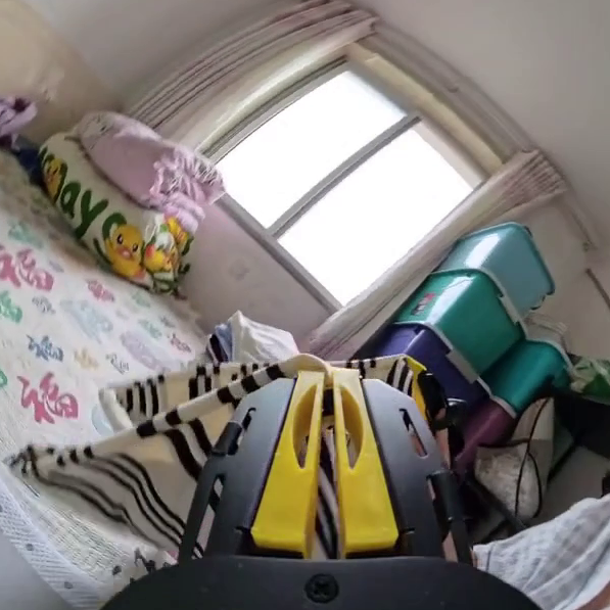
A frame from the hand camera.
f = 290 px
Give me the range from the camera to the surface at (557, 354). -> I'd say 91.4 centimetres.
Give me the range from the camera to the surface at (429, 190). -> I'd say 187.8 centimetres.
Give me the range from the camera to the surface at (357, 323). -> I'd say 143.5 centimetres.
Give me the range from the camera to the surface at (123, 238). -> I'd say 102.2 centimetres.
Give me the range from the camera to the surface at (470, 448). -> I'd say 89.7 centimetres.
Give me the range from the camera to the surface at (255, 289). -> I'd say 162.3 centimetres.
